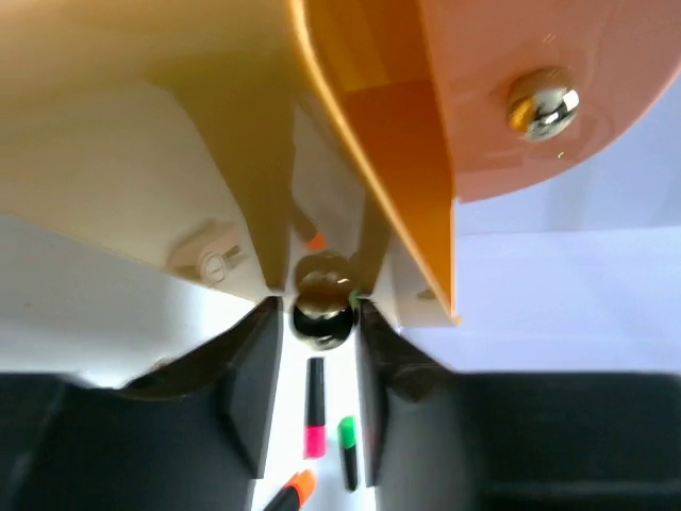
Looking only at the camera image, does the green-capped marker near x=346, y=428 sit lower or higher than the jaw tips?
In the camera image, the green-capped marker near x=346, y=428 appears lower than the jaw tips.
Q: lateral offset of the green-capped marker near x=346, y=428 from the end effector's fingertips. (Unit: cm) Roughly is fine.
Probably 2 centimeters to the right.
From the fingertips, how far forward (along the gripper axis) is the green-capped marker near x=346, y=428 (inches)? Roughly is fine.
It's 4 inches.
